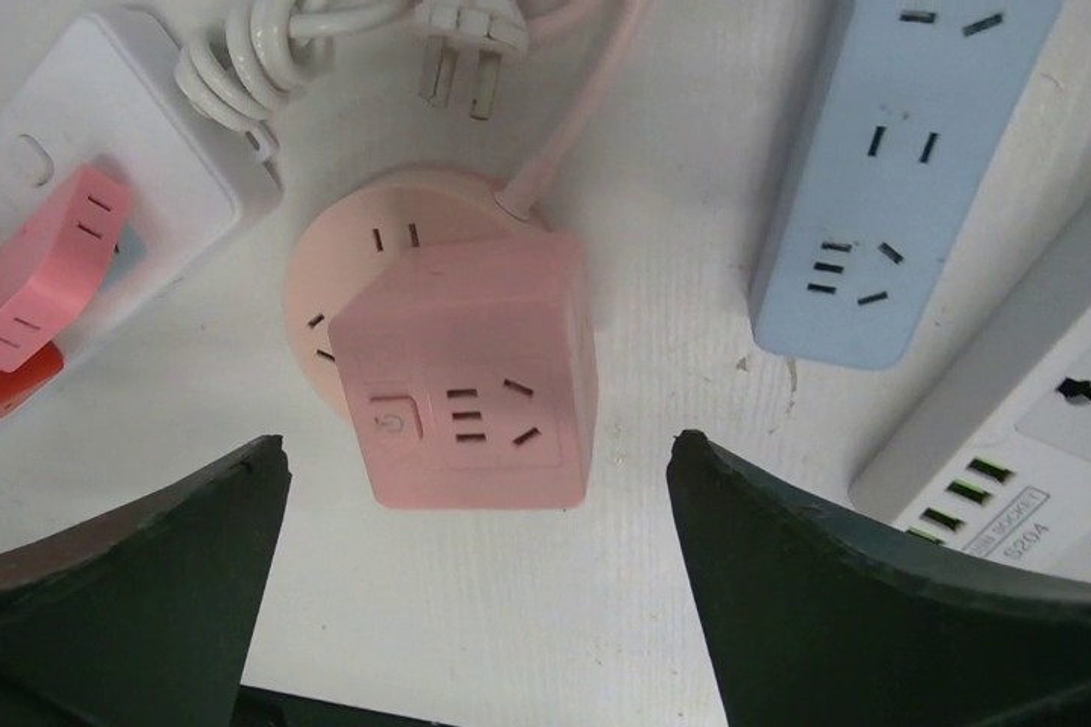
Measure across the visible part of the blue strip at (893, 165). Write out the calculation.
True size ≈ 4.8 cm
Edges: (800, 125), (974, 201)
Apparent size = √((974 − 800)² + (201 − 125)²) = 190 px
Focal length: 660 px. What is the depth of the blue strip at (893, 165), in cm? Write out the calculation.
Depth = focal length × true size / apparent size = 660 × 4.8 / 190 = 16.7 cm
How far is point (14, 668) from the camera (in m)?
0.06
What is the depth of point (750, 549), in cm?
10.4
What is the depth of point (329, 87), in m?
0.22
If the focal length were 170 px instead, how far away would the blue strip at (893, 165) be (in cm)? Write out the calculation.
Depth = focal length × true size / apparent size = 170 × 4.8 / 190 = 4.3 cm
